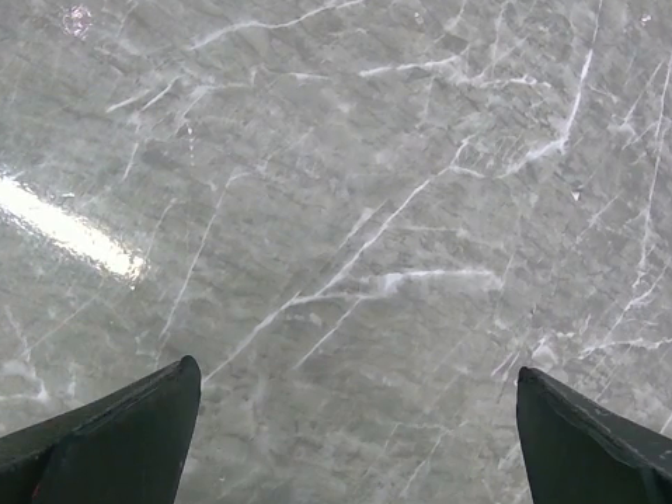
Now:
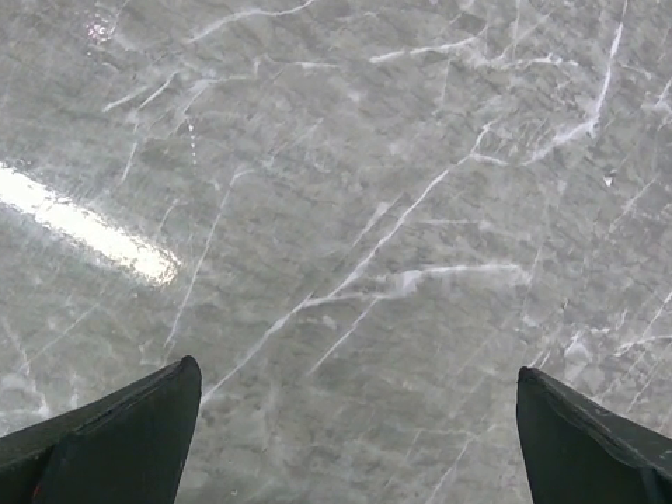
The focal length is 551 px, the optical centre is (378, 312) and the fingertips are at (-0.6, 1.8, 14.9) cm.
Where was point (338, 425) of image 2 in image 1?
[321, 417]
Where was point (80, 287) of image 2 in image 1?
[81, 278]
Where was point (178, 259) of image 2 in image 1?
[175, 255]
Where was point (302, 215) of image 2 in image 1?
[292, 218]
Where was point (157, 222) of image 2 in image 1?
[156, 219]
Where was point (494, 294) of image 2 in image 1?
[469, 297]
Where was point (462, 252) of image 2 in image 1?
[440, 257]
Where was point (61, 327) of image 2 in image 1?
[61, 317]
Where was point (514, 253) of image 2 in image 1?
[488, 260]
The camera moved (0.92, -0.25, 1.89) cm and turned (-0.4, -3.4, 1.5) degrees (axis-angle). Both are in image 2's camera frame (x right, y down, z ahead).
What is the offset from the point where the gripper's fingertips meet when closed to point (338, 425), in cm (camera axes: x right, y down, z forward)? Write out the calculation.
Same point in image 1: (321, 417)
Lens distortion: small
Corrected for the turn = (321, 417) rotated by (0.4, 3.4, -1.5) degrees = (357, 414)
Shift in x = 357 - 338 = 19 px
Pixels from centre = 357 - 378 = -21 px
Depth = (focal length * move right - pixels from centre * move ahead) / shift = (551 * 0.92 - (-21) * 1.89) / 19 = (506.92 - (-39.69)) / 19 = 546.61 / 19 = 28.8 cm
Right of the camera = (x - centre x) * depth / focal length = (338 - 378) * 28.8 / 551 = -2.1 cm
Down from the camera = (y - centre y) * depth / focal length = (425 - 312) * 28.8 / 551 = 5.9 cm
From the fingertips = (right, down, depth) - fingertips = (-2.1, 5.9, 28.8) - (-0.6, 1.8, 14.9) = (-1.5, 4.1, 13.9) cm
Between the fingers? no
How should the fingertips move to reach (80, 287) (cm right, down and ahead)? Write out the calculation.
Same point in image 1: (81, 278)
Lens distortion: small
Corrected for the turn = (81, 278) rotated by (0.4, 3.4, -1.5) degrees = (121, 282)
Shift in x = 121 - 80 = 41 px
Pixels from centre = 121 - 378 = -257 px
Depth = (focal length * move right - pixels from centre * move ahead) / shift = (551 * 0.92 - (-257) * 1.89) / 41 = (506.92 - (-485.73)) / 41 = 992.65 / 41 = 24.2 cm
Right of the camera = (x - centre x) * depth / focal length = (80 - 378) * 24.2 / 551 = -13.1 cm
Down from the camera = (y - centre y) * depth / focal length = (287 - 312) * 24.2 / 551 = -1.1 cm
From the fingertips = (right, down, depth) - fingertips = (-13.1, -1.1, 24.2) - (-0.6, 1.8, 14.9) = (-12.5, -2.9, 9.3) cm
Between the fingers? no
